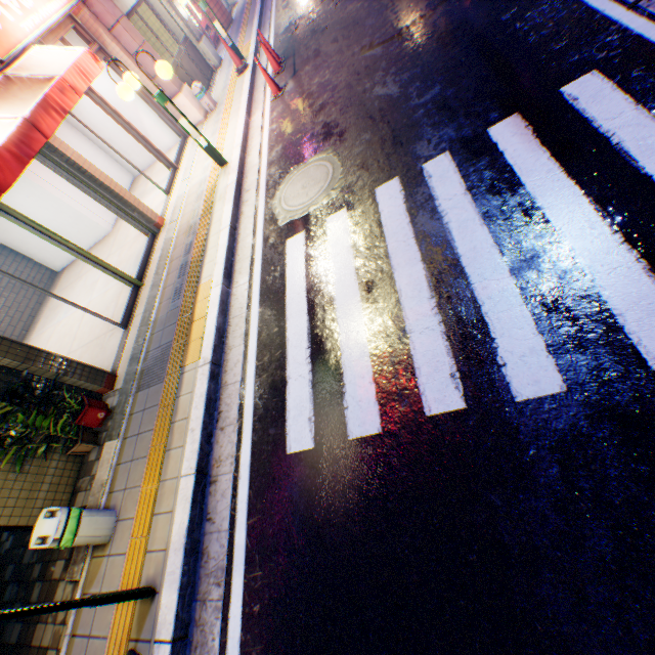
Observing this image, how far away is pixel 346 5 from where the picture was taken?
27.6ft

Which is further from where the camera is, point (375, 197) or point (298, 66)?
point (298, 66)

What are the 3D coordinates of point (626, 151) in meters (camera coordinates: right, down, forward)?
(2.65, -1.55, 2.89)

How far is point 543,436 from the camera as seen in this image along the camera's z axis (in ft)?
7.57

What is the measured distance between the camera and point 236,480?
355 centimetres

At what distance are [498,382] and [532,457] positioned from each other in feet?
1.90

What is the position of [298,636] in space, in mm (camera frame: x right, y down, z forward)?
(-229, 2418, 2566)

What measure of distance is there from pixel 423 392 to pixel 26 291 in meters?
12.3

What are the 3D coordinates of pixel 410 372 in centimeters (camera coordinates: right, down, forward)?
(78, 41, 305)

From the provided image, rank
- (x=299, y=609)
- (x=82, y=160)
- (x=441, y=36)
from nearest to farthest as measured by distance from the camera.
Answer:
(x=299, y=609), (x=441, y=36), (x=82, y=160)

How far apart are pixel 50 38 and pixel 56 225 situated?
4491 mm

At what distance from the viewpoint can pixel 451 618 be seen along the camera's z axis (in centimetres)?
214

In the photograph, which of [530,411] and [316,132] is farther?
[316,132]

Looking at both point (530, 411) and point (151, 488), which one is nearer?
point (530, 411)

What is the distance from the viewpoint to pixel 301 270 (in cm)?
457

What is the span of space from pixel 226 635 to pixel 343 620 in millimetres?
1192

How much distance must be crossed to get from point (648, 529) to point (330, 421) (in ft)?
7.53

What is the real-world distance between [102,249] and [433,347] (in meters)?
10.2

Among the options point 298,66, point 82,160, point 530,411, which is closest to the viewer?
point 530,411

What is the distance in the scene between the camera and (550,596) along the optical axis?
6.41 ft

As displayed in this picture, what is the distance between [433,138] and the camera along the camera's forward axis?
4.34 m

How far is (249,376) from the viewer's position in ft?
13.7

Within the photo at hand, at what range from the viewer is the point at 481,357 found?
9.09 feet
